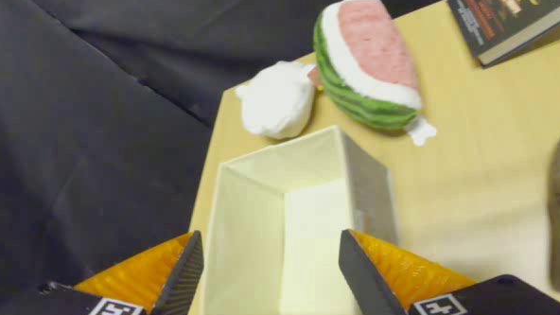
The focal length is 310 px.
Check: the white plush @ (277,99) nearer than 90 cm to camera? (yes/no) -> Yes
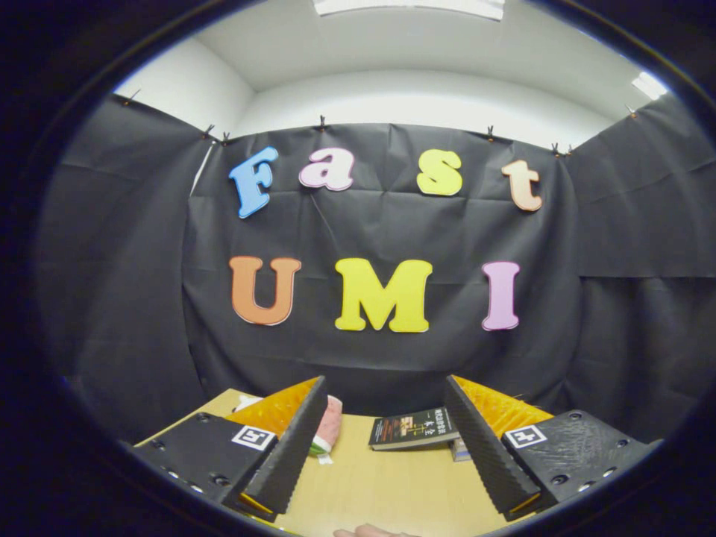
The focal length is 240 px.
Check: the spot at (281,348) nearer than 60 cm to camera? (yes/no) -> No
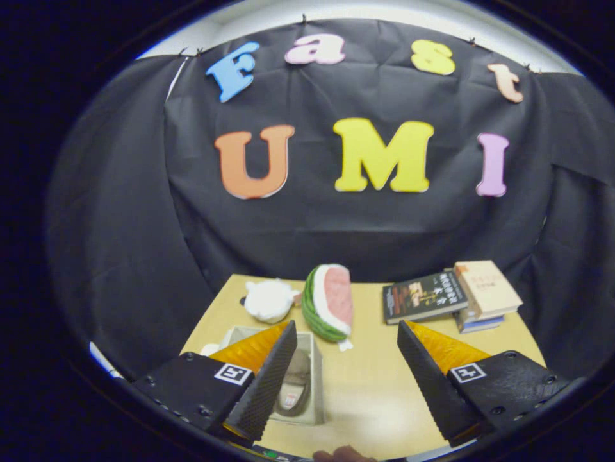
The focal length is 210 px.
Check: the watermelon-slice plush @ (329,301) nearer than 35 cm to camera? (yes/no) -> No
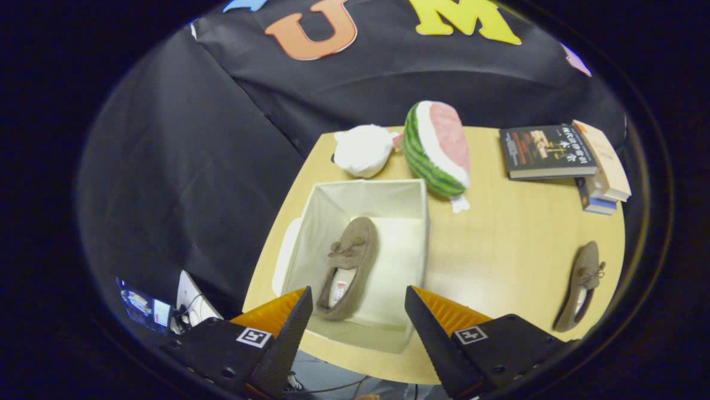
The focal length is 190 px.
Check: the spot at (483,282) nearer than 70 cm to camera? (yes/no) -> Yes
